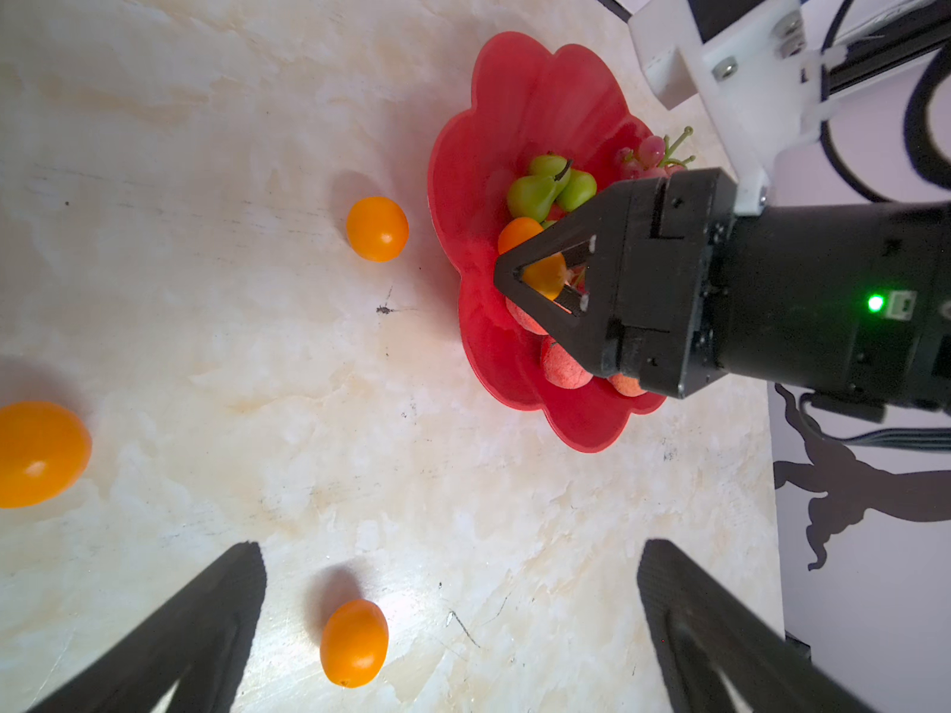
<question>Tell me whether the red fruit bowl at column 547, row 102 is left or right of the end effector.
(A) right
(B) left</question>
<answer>A</answer>
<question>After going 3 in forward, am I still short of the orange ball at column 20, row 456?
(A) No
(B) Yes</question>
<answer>A</answer>
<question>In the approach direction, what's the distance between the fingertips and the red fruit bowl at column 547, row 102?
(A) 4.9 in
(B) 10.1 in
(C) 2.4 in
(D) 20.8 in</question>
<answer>B</answer>
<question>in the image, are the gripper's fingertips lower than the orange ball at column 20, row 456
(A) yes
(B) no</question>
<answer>A</answer>
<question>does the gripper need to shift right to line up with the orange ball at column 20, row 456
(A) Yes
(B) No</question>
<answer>B</answer>
